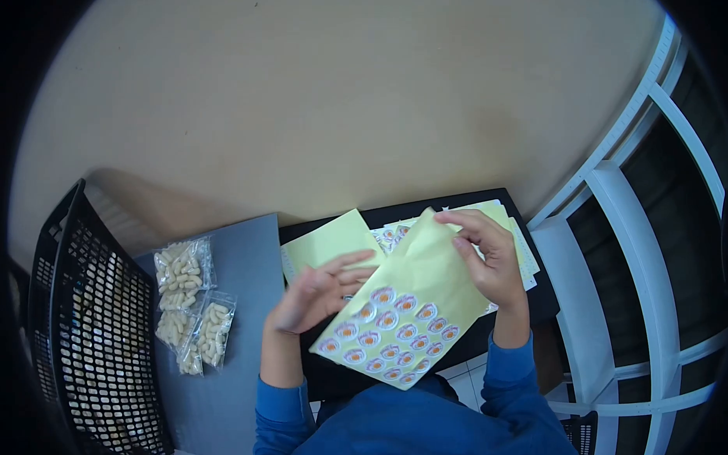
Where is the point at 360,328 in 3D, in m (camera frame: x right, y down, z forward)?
(-0.004, 0.113, 0.254)

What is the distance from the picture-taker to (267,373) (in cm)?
24.1

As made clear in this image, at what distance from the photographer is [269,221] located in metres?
0.475

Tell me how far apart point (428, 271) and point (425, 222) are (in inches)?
2.17

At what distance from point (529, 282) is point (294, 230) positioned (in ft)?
1.925

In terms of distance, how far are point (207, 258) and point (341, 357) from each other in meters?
0.335

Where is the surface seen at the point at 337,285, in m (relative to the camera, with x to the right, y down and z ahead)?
(-0.031, 0.068, 0.275)

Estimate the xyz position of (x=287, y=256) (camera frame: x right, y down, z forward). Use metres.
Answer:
(-0.170, 0.064, 0.514)

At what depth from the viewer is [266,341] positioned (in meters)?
0.242

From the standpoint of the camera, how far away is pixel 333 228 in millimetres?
536

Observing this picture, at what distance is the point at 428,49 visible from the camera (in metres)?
0.532

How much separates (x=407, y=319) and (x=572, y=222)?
1147mm

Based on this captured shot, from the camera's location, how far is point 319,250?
510 millimetres

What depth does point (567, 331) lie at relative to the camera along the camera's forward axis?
2.162 feet

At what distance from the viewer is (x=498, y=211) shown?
1.826 ft

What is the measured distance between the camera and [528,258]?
1.682 ft
